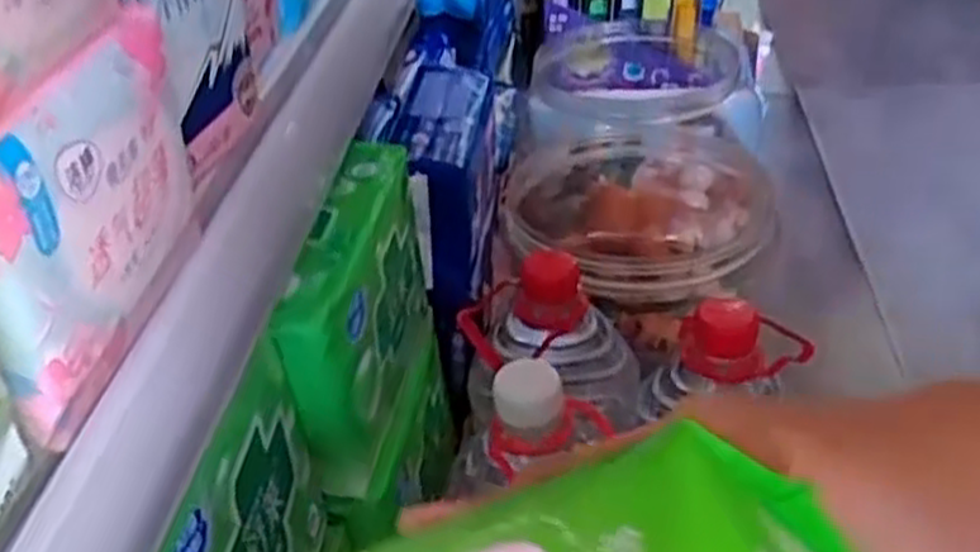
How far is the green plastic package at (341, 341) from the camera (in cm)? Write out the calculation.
Edges: (395, 145), (339, 495)
Actual size ≈ 18.3 cm
Apparent size = √((395 − 339)² + (495 − 145)²) = 354 px
Focal length ≈ 960 px
Distance = focal length × actual size ÷ apparent size = 960 × 18.3 ÷ 354 = 49.6 cm
